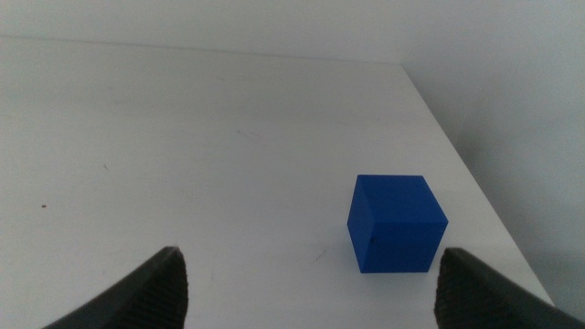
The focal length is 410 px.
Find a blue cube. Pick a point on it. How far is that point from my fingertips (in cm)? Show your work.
Where the fingertips would meet: pixel (315, 273), depth ≈ 11.9 cm
Blue cube: pixel (396, 222), depth ≈ 27.0 cm
Ahead = object depth - fingertip depth = 27.0 - 11.9 = 15.1 cm
Right of the fingertips ≈ 6.1 cm
Down from the fingertips ≈ 0.7 cm
Distance = sqrt(ahead^2 + right^2 + down^2) = sqrt(15.1^2 + 6.1^2 + 0.7^2) = 16.3 cm
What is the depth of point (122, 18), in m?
0.586
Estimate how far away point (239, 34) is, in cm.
60.4
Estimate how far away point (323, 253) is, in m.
0.314
